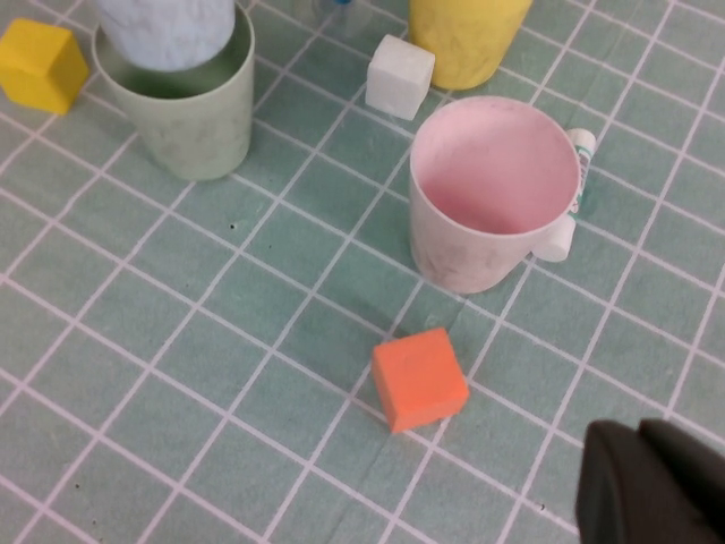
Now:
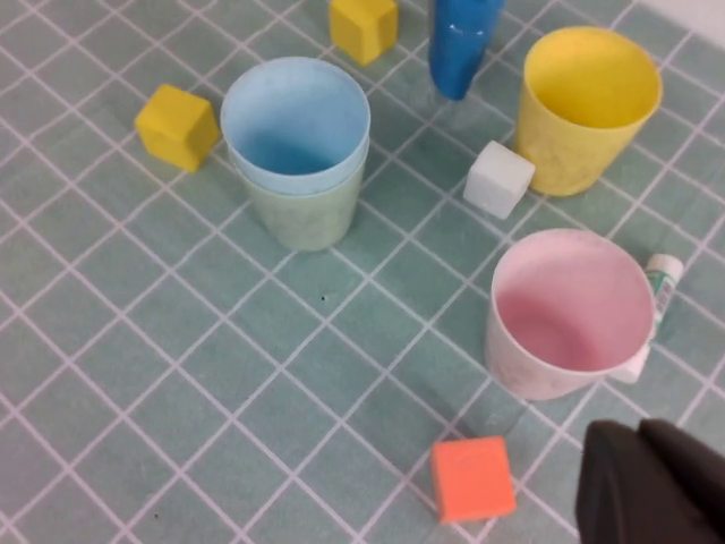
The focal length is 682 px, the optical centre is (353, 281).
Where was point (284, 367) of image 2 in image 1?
[201, 305]
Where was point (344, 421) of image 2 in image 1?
[275, 349]
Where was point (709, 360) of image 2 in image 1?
[634, 229]
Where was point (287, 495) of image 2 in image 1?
[224, 437]
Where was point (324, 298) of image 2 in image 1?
[233, 227]
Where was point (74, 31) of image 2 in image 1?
out of view
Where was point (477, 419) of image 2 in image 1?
[415, 324]
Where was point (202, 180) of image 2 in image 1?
[76, 122]
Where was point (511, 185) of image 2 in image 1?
[413, 77]
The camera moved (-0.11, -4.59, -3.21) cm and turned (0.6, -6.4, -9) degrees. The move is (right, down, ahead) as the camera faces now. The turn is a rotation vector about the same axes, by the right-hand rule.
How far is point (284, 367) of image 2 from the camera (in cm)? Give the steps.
In image 1: (201, 305)
Lens distortion: small
Corrected for the turn = (201, 305) rotated by (-0.6, 6.4, 9) degrees = (277, 294)
Disparity in y = 294 − 367 = -73 px
Pixels from centre = 294 − 281 = 13 px
Depth = (focal length × move down − pixels from centre × move ahead) / disparity = (682 × (-4.59) − 13 × (-3.21)) / (-73) = (-3130.38 − (-41.73)) / (-73) = -3088.65 / (-73) = 42.3 cm
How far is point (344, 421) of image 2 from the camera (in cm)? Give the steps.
In image 1: (275, 349)
Lens distortion: small
Corrected for the turn = (275, 349) rotated by (-0.6, 6.4, 9) degrees = (341, 349)
Disparity in y = 349 − 421 = -72 px
Pixels from centre = 349 − 281 = 68 px
Depth = (focal length × move down − pixels from centre × move ahead) / disparity = (682 × (-4.59) − 68 × (-3.21)) / (-72) = (-3130.38 − (-218.28)) / (-72) = -2912.1 / (-72) = 40.4 cm
